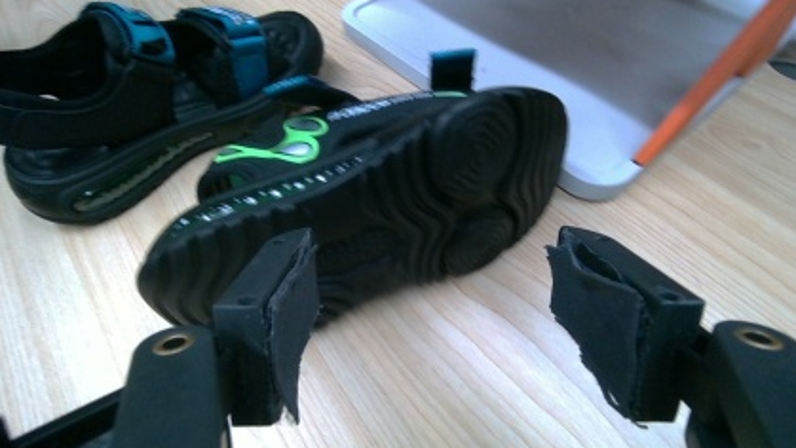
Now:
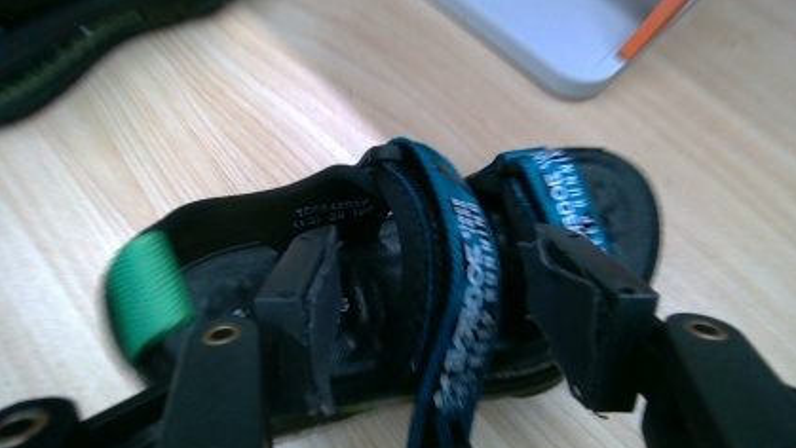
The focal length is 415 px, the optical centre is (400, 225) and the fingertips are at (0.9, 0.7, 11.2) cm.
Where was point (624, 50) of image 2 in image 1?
[636, 157]
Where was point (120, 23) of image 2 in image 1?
[196, 140]
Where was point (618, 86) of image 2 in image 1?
[637, 189]
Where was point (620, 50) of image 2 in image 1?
[633, 157]
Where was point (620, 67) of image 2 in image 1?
[637, 172]
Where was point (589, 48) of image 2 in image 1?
[604, 155]
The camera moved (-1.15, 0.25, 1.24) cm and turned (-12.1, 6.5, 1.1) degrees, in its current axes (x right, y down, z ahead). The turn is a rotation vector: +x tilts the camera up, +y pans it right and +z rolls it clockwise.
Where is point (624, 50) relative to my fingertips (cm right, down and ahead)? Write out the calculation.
Same point in image 1: (636, 157)
Lens distortion: small
Without the rotation = (636, 157) rotated by (12.1, -6.5, -1.1) degrees = (587, 65)
Shift in x = 587 − 624 = -37 px
Pixels from centre = 587 − 400 = 187 px
Depth = (focal length × move right − pixels from centre × move ahead) / shift = (415 × (-1.15) − 187 × 1.24) / (-37) = (-477.25 − 231.88) / (-37) = -709.13 / (-37) = 19.2 cm
Right of the camera ≈ 10.5 cm
Down from the camera ≈ -8.2 cm
Offset = (right, down, depth) − fingertips = (10.5, -8.2, 19.2) − (0.9, 0.7, 11.2) = (9.6, -8.9, 8.0) cm
Would the fingertips close on that exact spot? no
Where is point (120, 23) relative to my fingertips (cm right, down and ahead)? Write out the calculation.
Same point in image 1: (196, 140)
Lens distortion: small, but the point shifts too little to triangulate reliably
Estimated depth ≈ 19.9 cm
Right of the camera ≈ -13.6 cm
Down from the camera ≈ -9.8 cm
Offset = (right, down, depth) − fingertips = (-13.6, -9.8, 19.9) − (0.9, 0.7, 11.2) = (-14.5, -10.5, 8.7) cm
Would the fingertips close on that exact spot? no
